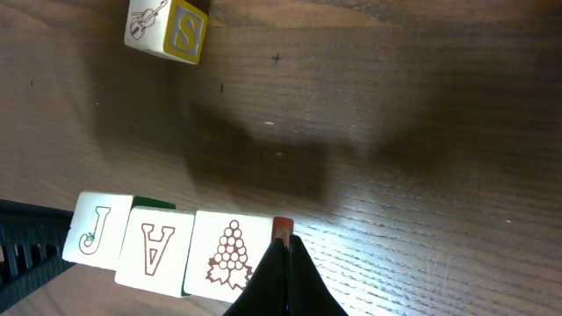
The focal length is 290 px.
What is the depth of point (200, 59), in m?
0.174
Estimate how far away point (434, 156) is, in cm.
12.6
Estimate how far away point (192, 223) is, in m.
0.103
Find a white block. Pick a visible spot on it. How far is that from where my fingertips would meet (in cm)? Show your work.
Where the fingertips would meet: pixel (277, 261), depth ≈ 9.5 cm
White block: pixel (97, 233), depth ≈ 11.4 cm
Ahead = object depth - fingertip depth = 11.4 - 9.5 = 1.9 cm
Right of the fingertips ≈ -7.3 cm
Down from the fingertips ≈ -0.4 cm
Straight-line distance = sqrt(ahead^2 + right^2 + down^2) = sqrt(1.9^2 + (-7.3)^2 + (-0.4)^2) = 7.6 cm
